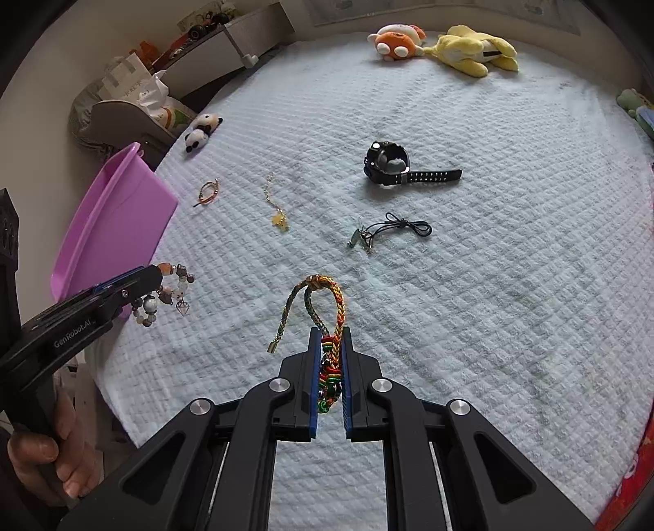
Need depth of point (440, 437) from the camera. (Unit: inches)
2.4 in
Which is further off, point (344, 82) or point (167, 129)?
point (167, 129)
Distance of point (163, 245) from the lens, in inches?
17.6 in
Using depth, how far is point (440, 437) from point (444, 307), in inches?
8.2 in
Give me the depth of point (444, 307). (Unit: inches)
9.8 in
So how far away from us is point (326, 207) in this picture, in inches?
13.3 in
